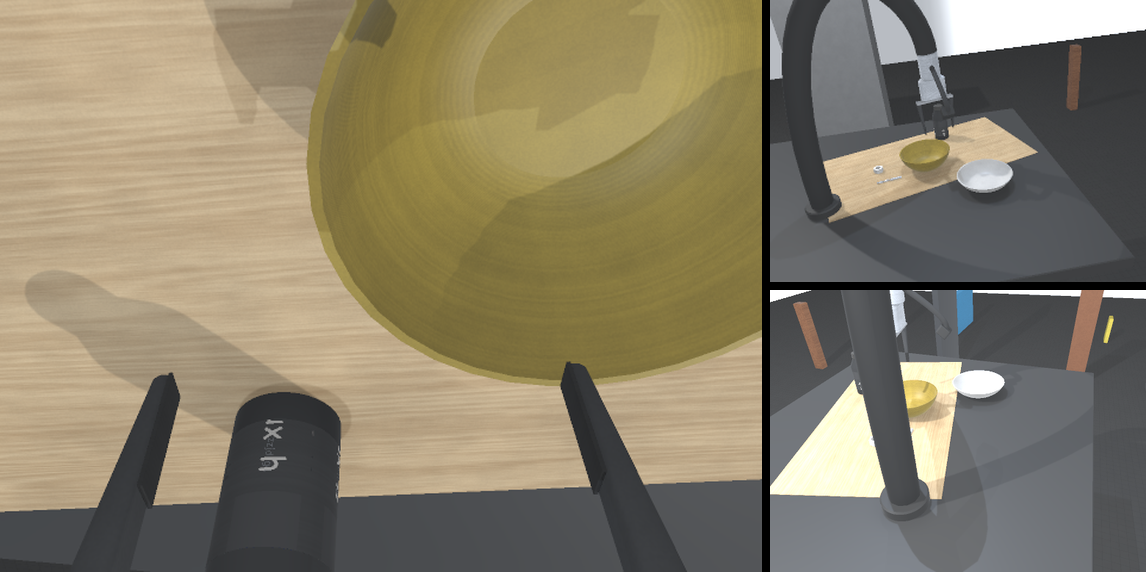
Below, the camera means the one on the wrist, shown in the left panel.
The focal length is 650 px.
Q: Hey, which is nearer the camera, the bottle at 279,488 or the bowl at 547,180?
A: Pretty sure it's the bowl.
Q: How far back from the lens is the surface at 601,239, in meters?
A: About 0.220 meters from the camera.
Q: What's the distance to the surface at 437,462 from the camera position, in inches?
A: Around 13.1 inches.
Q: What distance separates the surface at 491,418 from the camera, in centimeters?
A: It's about 30.8 centimeters away.
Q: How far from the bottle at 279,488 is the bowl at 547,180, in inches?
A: It's about 6.1 inches.
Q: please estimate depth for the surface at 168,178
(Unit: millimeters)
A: Around 219 millimeters.
